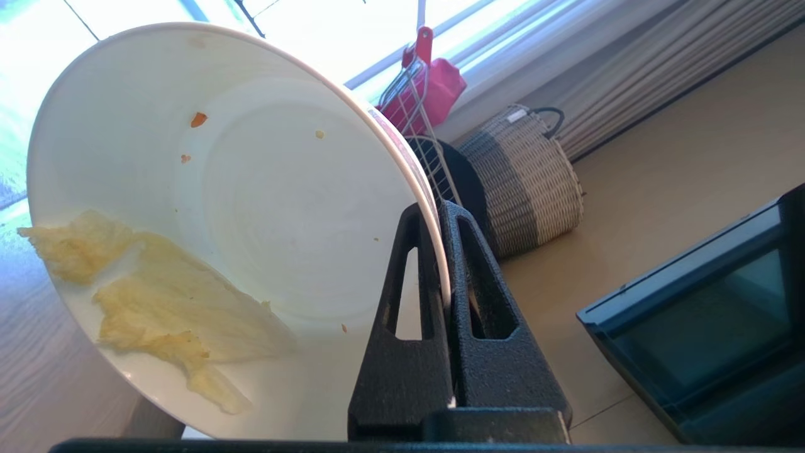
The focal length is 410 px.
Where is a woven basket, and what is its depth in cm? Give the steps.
Location: (512, 151)
Opposite edges: (503, 110), (546, 241)
Size in pixels = sqrt((546 - 503)^2 + (241 - 110)^2) = 138 px
Actual size ≈ 39.6 cm
Depth = focal length * actual size / size in pixels = 410 * 39.6 / 138 = 117.7 cm
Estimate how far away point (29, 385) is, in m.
0.683
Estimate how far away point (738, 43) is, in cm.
144.8
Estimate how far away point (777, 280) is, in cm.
70.8
